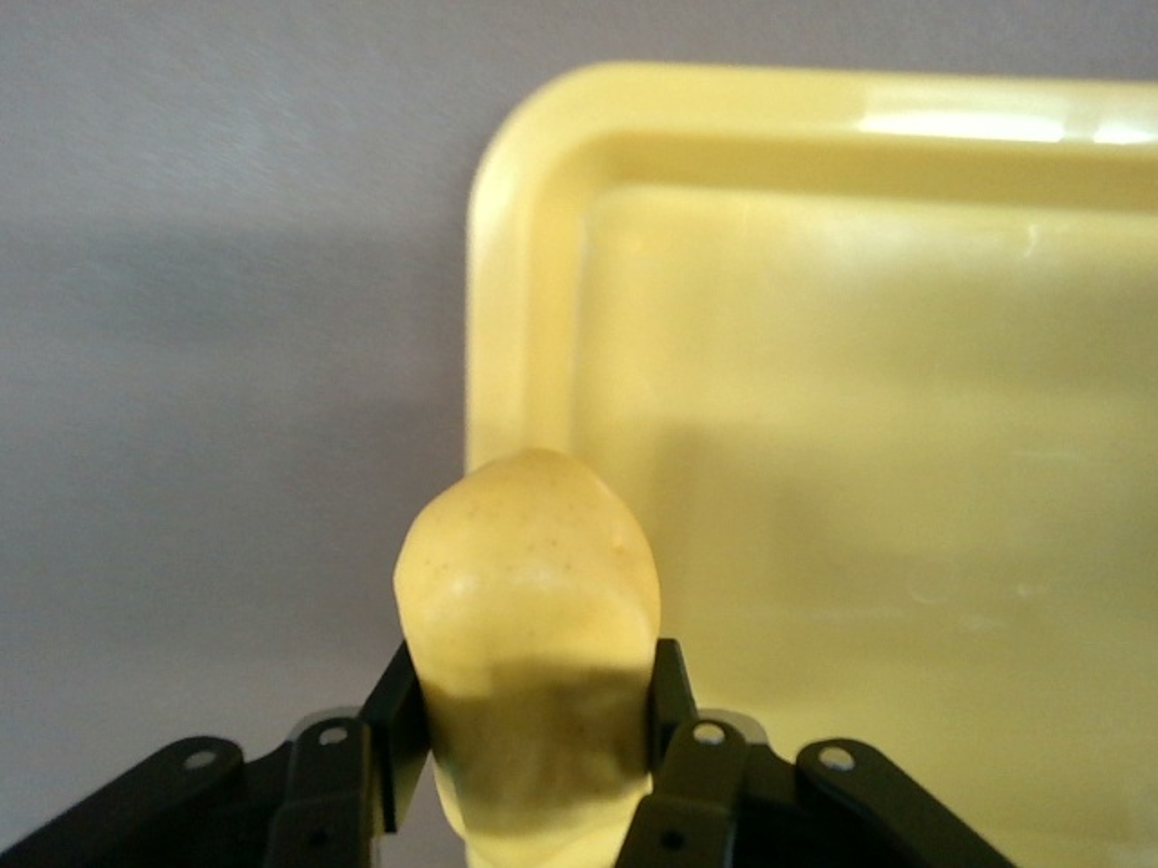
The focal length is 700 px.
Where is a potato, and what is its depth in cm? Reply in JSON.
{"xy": [527, 633], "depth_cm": 12.4}
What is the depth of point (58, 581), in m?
0.258
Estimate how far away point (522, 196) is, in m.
0.183
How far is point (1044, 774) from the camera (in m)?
0.233
